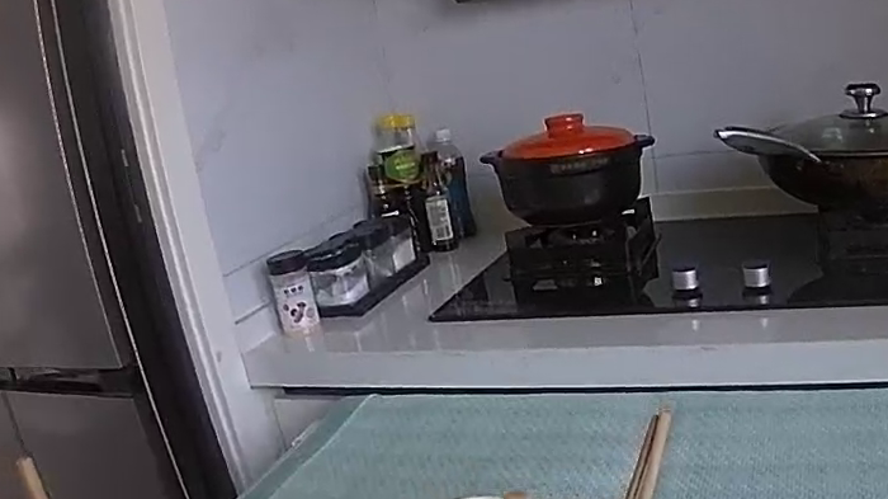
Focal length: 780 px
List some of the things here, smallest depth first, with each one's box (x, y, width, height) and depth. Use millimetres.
spice jar: [265, 250, 55, 86]; 1046 mm
black pot: [481, 135, 174, 91]; 1058 mm
spice jar: [306, 235, 63, 75]; 1097 mm
spice jar: [379, 211, 40, 63]; 1262 mm

